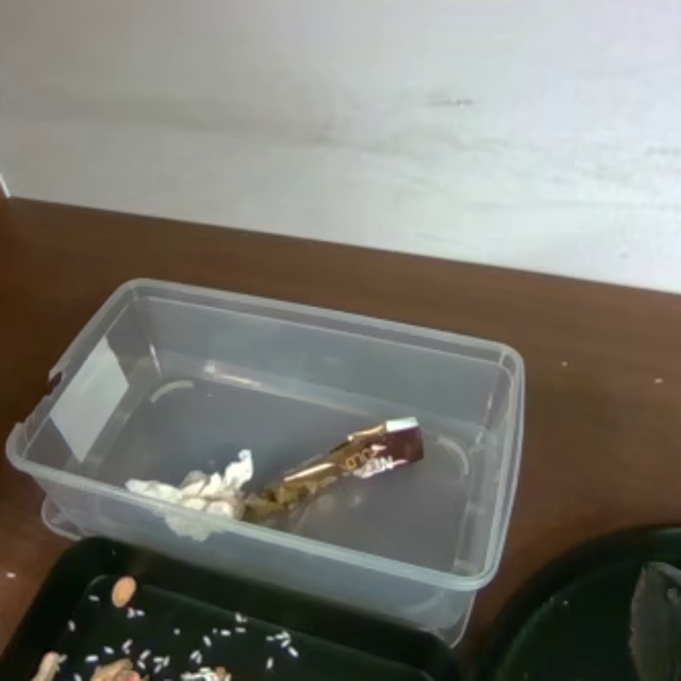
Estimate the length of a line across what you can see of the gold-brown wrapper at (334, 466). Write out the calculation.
Actual size ≈ 13.9 cm
Endpoints: (247, 500), (420, 433)
Apparent size = √((420 - 247)² + (500 - 433)²) = 186 px
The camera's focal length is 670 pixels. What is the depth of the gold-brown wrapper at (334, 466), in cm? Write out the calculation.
Depth = focal length · actual size / apparent size = 670 · 13.9 / 186 = 50.1 cm
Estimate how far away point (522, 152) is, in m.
0.59
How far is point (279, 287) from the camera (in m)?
0.68
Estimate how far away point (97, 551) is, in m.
0.45
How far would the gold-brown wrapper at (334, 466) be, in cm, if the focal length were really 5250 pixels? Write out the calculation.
Depth = focal length · actual size / apparent size = 5250 · 13.9 / 186 = 392.3 cm
